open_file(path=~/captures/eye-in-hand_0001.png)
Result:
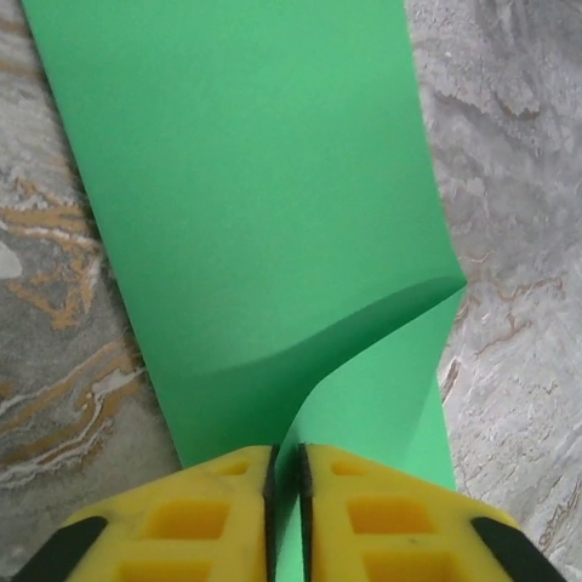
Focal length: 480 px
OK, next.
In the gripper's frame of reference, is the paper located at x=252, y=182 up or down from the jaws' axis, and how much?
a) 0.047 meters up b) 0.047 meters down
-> a
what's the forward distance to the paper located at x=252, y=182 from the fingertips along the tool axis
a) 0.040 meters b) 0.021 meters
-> a
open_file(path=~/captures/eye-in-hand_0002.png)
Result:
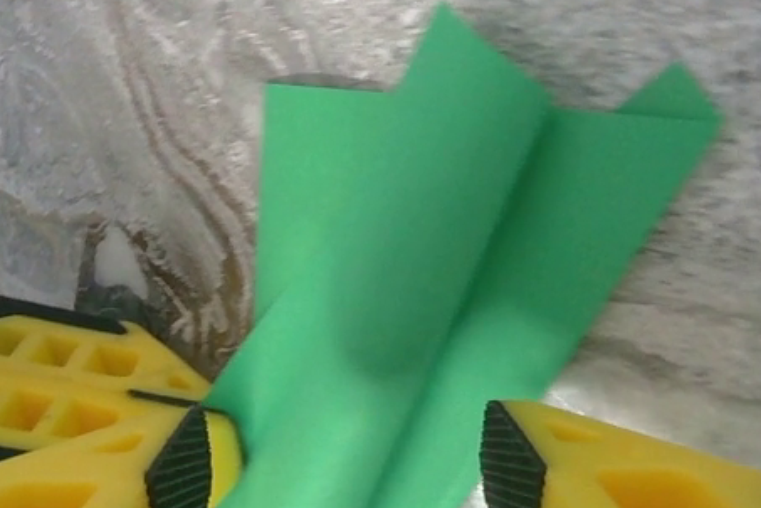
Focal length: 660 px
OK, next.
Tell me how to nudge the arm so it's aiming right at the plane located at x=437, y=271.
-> 0.015 meters to the right and 0.014 meters up
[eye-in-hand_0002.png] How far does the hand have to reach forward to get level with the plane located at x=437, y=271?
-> 0.021 meters
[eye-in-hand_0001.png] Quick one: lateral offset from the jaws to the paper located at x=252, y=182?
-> 0.009 meters to the left
